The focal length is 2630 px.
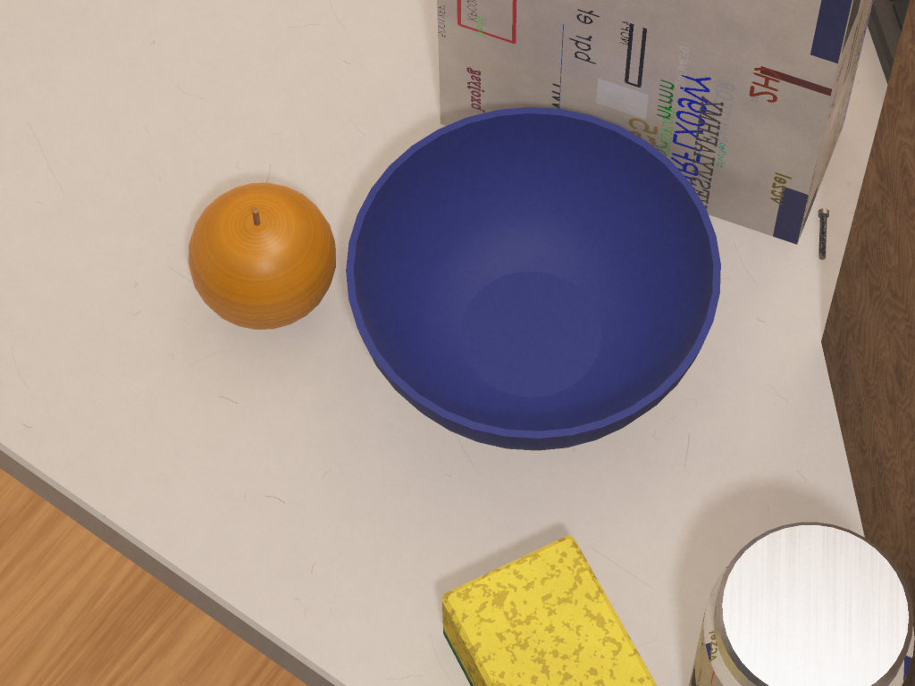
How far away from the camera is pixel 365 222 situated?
103.5 centimetres

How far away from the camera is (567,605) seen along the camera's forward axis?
98.4cm

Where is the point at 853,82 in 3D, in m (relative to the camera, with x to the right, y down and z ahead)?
(0.171, -0.112, 1.131)

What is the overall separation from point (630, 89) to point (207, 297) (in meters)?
0.188

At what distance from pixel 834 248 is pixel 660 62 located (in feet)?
0.431

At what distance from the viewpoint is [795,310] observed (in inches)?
42.61

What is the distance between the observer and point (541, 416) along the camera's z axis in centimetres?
105.5

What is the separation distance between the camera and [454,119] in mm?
1114

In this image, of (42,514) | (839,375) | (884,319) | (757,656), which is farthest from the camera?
(42,514)

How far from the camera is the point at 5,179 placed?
1.113 meters

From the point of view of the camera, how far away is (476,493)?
41.22 inches

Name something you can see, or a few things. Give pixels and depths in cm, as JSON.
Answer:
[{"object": "bolt", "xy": [823, 232], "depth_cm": 109.4}]

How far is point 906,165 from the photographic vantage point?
886mm

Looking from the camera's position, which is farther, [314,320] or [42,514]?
[42,514]

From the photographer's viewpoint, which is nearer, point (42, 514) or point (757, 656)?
point (757, 656)

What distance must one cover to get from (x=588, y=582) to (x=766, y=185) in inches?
7.38

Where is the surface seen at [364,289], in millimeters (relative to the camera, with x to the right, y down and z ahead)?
(-37, -21, 1038)

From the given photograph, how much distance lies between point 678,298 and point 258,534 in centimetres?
19.2
